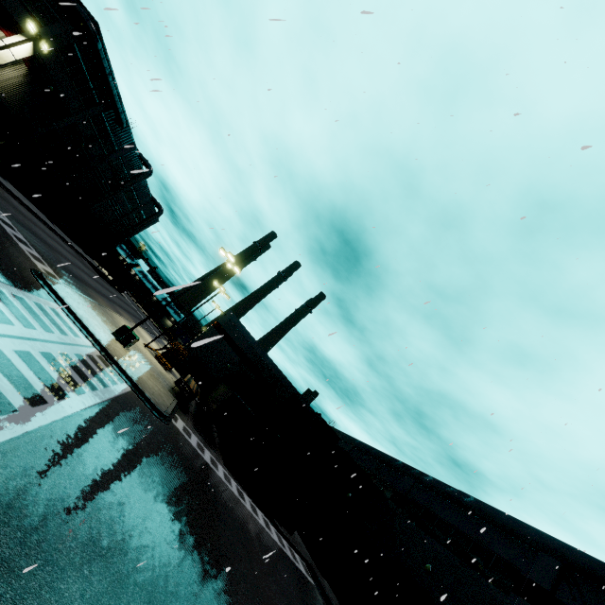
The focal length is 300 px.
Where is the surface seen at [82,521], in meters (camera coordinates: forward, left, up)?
(5.96, 4.33, -4.31)

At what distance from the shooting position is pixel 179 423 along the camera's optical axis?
2017 centimetres

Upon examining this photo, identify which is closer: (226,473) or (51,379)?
(51,379)

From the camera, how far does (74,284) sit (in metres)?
24.3

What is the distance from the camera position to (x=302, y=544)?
25.4m

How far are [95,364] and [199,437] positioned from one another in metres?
11.8

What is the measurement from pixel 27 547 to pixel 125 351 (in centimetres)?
1785

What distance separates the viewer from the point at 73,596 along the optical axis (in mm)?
4629

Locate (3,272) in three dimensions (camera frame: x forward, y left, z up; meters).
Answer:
(12.27, 12.14, 1.21)

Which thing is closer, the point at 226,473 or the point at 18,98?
the point at 226,473

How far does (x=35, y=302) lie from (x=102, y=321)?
8.78 metres

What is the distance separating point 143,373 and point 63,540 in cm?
1632

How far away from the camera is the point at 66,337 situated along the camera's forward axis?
1313 cm

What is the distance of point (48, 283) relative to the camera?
1609 cm

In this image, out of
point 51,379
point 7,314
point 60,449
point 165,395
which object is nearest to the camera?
point 60,449

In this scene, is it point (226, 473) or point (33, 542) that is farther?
point (226, 473)

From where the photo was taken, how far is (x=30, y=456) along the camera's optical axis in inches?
238

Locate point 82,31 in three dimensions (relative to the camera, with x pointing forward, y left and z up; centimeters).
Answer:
(2675, 1944, 2395)

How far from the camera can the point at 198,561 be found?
878 cm

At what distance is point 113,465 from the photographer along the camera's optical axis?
8609 millimetres

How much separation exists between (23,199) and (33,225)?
8.33 metres

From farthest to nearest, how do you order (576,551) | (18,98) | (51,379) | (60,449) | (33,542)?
(18,98)
(576,551)
(51,379)
(60,449)
(33,542)

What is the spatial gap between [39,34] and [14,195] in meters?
14.6
